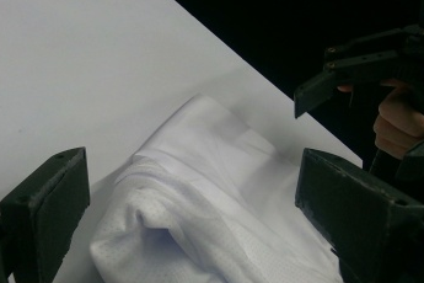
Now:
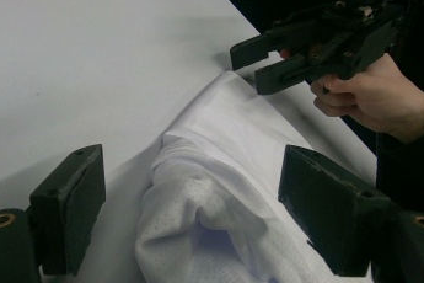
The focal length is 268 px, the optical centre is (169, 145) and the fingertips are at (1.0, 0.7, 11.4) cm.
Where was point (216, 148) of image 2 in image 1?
[181, 163]
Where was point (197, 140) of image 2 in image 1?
[161, 158]
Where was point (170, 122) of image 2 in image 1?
[141, 144]
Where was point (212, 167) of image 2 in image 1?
[163, 179]
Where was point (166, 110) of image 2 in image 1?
[137, 133]
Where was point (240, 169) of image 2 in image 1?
[202, 179]
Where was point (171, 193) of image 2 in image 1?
[117, 201]
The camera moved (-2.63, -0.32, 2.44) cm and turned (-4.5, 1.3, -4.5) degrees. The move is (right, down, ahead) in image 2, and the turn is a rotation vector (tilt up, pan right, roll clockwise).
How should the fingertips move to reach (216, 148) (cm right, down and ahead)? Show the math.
In image 1: (181, 163)
Lens distortion: small
Corrected for the turn = (181, 163) rotated by (4.5, -1.3, 4.5) degrees = (174, 143)
Disparity in x = 174 - 216 = -42 px
Pixels from centre = 174 - 169 = 5 px
Depth = (focal length · move right - pixels from centre · move ahead) / disparity = (268 · (-2.63) - 5 · 2.44) / (-42) = (-704.84 - 12.2) / (-42) = -717.04 / (-42) = 17.1 cm
Right of the camera = (x - centre x) · depth / focal length = (216 - 169) · 17.1 / 268 = 3.0 cm
Down from the camera = (y - centre y) · depth / focal length = (148 - 145) · 17.1 / 268 = 0.2 cm
From the fingertips = (right, down, depth) - fingertips = (3.0, 0.2, 17.1) - (1.0, 0.7, 11.4) = (2.0, -0.5, 5.7) cm
Is that point where the fingertips would close? no
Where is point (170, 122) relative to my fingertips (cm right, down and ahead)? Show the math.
In image 1: (141, 144)
Lens distortion: small
Corrected for the turn = (141, 144) rotated by (4.5, -1.3, 4.5) degrees = (136, 120)
Disparity in x = 136 - 170 = -34 px
Pixels from centre = 136 - 169 = -33 px
Depth = (focal length · move right - pixels from centre · move ahead) / disparity = (268 · (-2.63) - (-33) · 2.44) / (-34) = (-704.84 - (-80.52)) / (-34) = -624.32 / (-34) = 18.4 cm
Right of the camera = (x - centre x) · depth / focal length = (170 - 169) · 18.4 / 268 = 0.1 cm
Down from the camera = (y - centre y) · depth / focal length = (122 - 145) · 18.4 / 268 = -1.6 cm
From the fingertips = (right, down, depth) - fingertips = (0.1, -1.6, 18.4) - (1.0, 0.7, 11.4) = (-0.9, -2.3, 7.0) cm
Is that point where the fingertips would close? no
